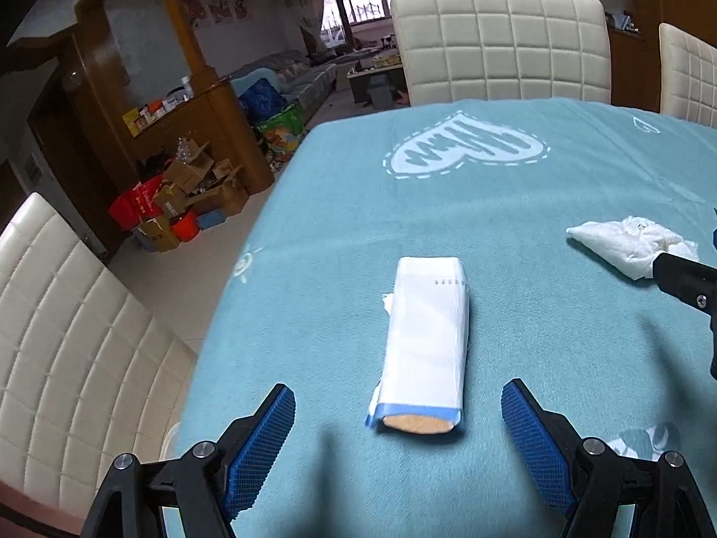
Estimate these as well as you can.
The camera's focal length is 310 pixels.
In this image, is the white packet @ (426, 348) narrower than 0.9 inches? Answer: No.
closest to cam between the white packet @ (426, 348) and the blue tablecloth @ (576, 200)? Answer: The white packet, it seems.
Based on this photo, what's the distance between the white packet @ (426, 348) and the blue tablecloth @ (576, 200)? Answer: Around 7.0 inches, point to point.
